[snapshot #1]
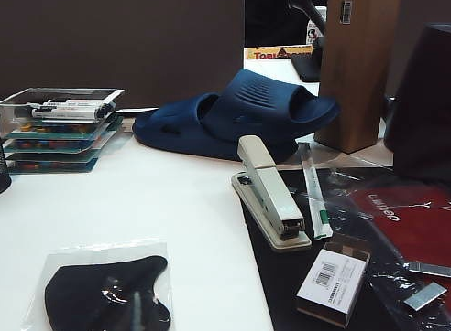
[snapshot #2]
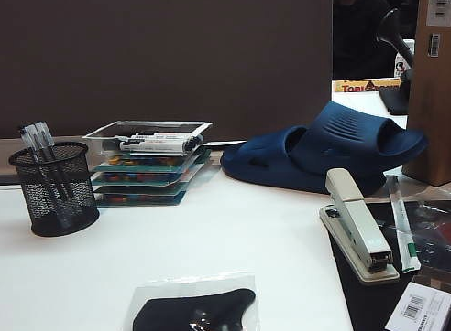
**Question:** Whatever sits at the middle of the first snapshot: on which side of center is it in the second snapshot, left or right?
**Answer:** right

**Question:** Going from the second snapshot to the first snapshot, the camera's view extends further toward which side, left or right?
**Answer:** right

